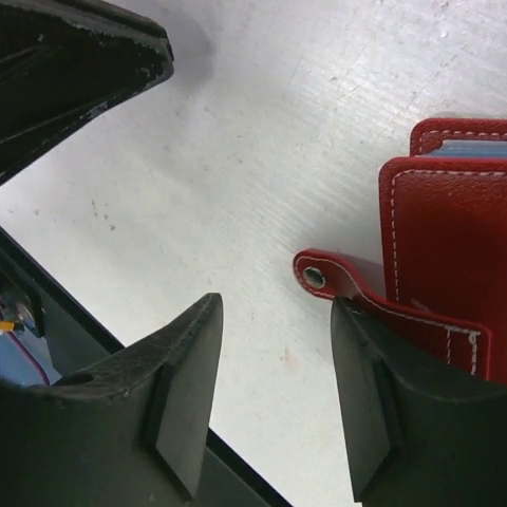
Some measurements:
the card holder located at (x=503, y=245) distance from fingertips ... 79 mm
